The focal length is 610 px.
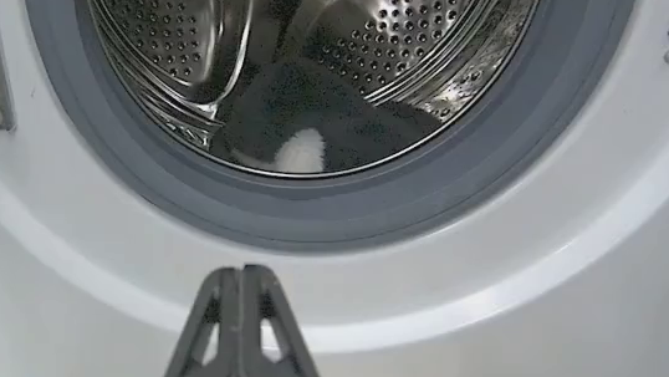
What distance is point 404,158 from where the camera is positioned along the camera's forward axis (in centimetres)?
48.4

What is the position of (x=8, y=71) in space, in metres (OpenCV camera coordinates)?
(-0.196, -0.071, 0.346)

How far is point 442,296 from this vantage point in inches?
18.25

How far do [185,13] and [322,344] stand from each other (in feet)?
1.400

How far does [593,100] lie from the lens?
40.4 centimetres

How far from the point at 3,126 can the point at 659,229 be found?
429mm

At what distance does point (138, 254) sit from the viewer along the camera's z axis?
422mm

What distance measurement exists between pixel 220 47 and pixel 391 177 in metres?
0.351

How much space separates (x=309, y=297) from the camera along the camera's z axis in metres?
0.454

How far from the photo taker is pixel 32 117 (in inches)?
14.32

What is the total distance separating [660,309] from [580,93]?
181mm

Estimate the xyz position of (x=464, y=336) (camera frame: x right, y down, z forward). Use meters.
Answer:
(0.094, 0.111, 0.461)

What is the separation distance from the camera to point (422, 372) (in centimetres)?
47.8

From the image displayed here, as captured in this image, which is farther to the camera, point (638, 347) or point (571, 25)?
point (638, 347)

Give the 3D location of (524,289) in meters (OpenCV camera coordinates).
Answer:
(0.132, 0.073, 0.452)

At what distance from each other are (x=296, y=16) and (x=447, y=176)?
36.5cm

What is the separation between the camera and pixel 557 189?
0.429 meters

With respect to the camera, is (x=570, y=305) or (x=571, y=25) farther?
(x=570, y=305)

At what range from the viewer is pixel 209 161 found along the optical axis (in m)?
0.479

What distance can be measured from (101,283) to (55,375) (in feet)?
0.328
